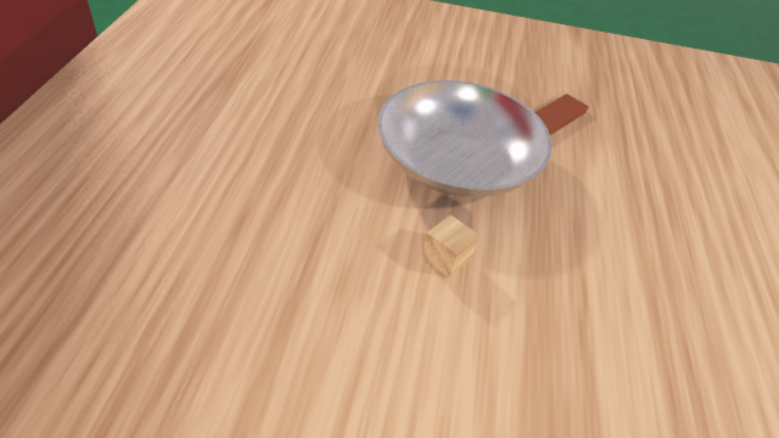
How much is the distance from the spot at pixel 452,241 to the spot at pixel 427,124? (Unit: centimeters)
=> Approximately 14.7 centimeters.
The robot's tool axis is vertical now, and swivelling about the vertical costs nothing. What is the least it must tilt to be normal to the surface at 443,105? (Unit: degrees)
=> Approximately 47 degrees.
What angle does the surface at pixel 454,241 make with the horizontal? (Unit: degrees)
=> Approximately 0 degrees.
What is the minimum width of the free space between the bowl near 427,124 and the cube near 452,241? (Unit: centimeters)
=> Approximately 2.1 centimeters.
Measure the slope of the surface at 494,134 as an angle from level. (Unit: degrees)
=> Approximately 32 degrees.
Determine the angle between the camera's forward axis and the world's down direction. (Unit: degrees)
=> Approximately 44 degrees.
